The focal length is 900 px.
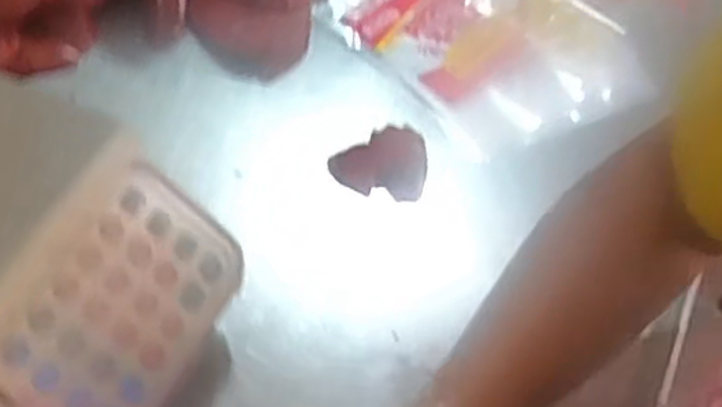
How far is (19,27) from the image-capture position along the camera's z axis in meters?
0.623

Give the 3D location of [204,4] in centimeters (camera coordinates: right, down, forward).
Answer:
(-11.6, -14.8, 66.3)

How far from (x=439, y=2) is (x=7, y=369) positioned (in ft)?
1.472

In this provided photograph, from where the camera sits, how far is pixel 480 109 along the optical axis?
64.1cm

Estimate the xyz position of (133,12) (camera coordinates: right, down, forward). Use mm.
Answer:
(-168, -141, 656)

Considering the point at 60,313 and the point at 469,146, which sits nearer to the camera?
the point at 60,313

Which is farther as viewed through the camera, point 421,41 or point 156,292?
point 421,41

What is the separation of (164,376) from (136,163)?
110 millimetres

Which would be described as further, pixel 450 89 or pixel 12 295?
pixel 450 89

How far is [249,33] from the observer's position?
0.659 metres

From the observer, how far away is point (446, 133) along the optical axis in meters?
0.621

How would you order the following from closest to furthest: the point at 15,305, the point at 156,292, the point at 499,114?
1. the point at 15,305
2. the point at 156,292
3. the point at 499,114

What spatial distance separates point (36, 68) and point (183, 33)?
0.354ft

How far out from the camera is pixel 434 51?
26.70 inches

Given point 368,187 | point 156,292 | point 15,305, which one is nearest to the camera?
point 15,305

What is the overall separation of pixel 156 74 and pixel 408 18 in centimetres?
19.9

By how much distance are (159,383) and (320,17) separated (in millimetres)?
339

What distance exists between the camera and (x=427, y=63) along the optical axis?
2.196 ft

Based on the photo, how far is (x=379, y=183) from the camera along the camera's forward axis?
1.910 feet

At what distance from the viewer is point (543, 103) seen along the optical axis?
65.1cm

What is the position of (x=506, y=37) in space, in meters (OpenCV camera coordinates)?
(0.111, -0.127, 0.690)

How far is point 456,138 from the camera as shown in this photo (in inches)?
24.51

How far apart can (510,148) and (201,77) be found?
22.4 cm
